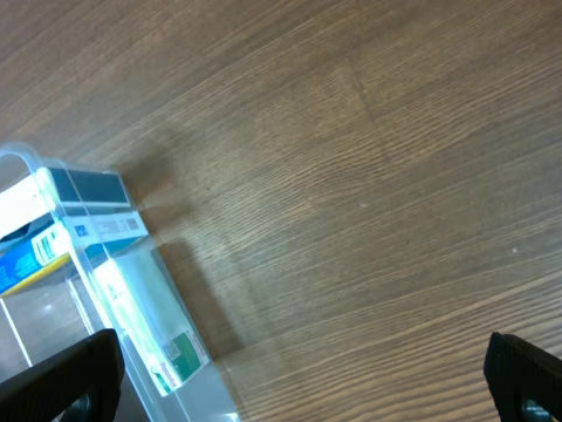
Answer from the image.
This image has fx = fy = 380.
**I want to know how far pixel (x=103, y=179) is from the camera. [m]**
0.357

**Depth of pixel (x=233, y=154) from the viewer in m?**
0.344

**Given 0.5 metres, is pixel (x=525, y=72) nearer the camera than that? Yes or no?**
yes

